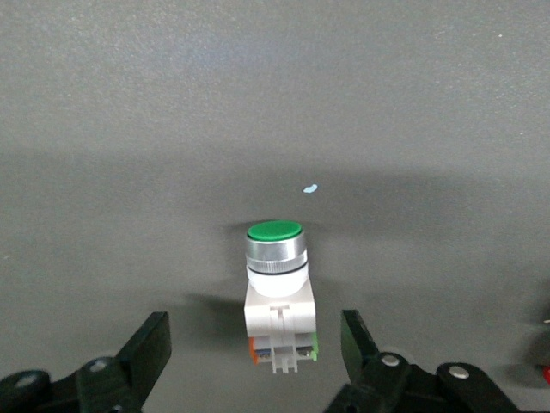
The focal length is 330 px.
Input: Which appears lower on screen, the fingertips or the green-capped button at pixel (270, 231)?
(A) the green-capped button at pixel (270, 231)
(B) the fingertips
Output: (B)
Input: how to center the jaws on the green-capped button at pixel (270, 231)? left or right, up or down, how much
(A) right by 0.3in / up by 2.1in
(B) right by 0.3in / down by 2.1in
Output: (A)
